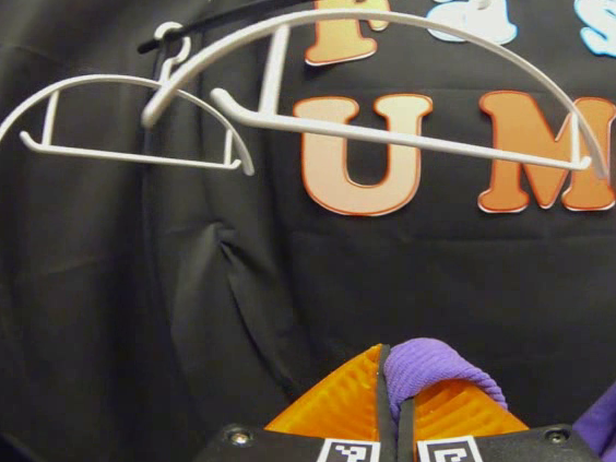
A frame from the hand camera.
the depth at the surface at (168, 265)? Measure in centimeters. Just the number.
78.4
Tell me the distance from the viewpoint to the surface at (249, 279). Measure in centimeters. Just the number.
89.7
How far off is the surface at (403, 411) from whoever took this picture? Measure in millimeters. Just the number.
90
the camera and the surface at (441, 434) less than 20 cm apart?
yep
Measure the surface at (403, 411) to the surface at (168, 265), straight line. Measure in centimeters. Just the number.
78.1
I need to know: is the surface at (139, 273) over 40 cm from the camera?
yep
